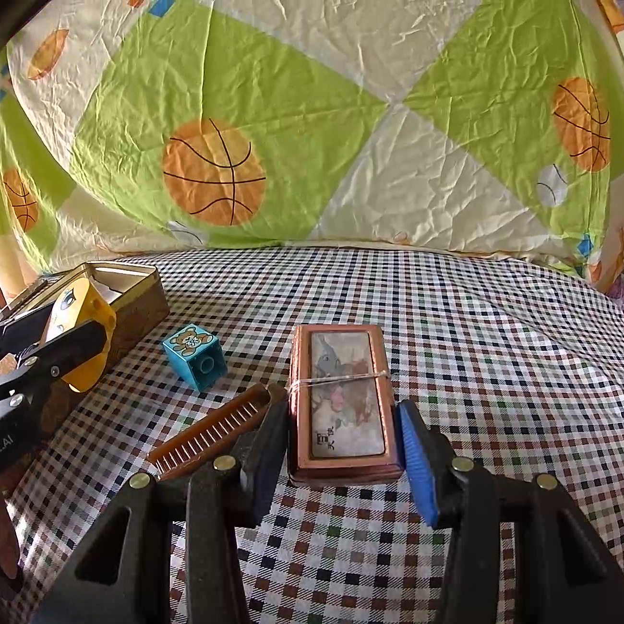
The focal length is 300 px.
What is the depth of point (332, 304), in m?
0.296
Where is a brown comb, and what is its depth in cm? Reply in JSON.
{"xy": [211, 436], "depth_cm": 15.3}
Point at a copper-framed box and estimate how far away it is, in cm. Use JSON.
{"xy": [374, 464], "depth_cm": 9.5}
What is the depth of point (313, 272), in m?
0.347
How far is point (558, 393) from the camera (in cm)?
19.0
